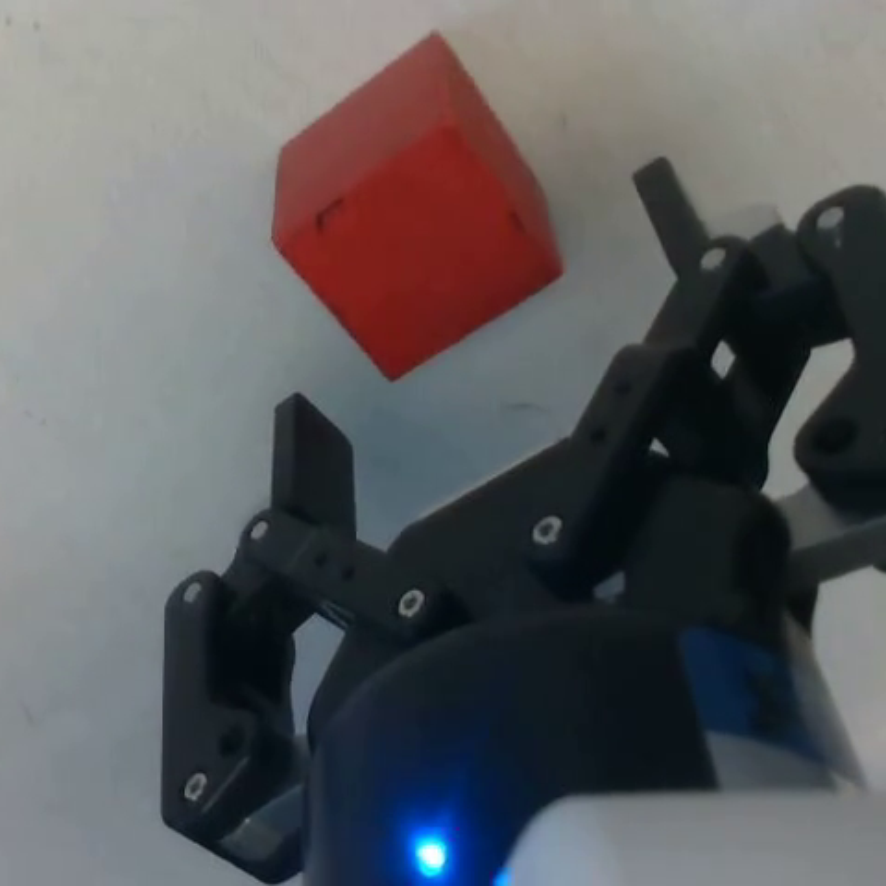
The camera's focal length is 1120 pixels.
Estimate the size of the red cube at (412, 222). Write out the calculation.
Actual span ≈ 6.6 cm
Edges: (336, 105), (481, 326)
Apparent span = sqrt((481 - 336)^2 + (326 - 105)^2) = 264 px
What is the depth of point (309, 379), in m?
0.337
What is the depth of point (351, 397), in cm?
34.1
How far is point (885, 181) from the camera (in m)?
0.297
